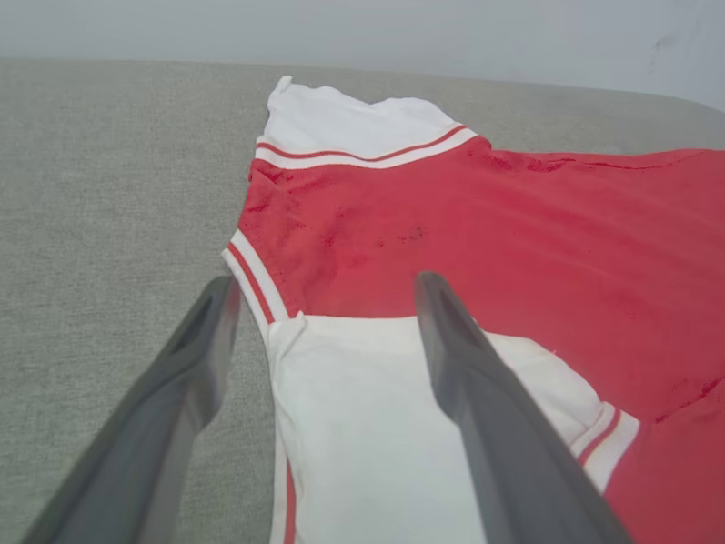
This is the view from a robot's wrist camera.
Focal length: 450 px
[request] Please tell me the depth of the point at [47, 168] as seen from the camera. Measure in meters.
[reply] It's 0.246 meters away.
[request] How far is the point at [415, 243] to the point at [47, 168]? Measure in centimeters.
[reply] My estimate is 21.4 centimeters.
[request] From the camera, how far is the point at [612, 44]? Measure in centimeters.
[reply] It's roughly 73.0 centimeters from the lens.
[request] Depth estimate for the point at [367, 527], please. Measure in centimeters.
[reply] The depth is 15.4 centimeters.
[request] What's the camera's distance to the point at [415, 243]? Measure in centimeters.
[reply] Estimated at 25.4 centimeters.
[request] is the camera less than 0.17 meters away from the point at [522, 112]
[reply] no
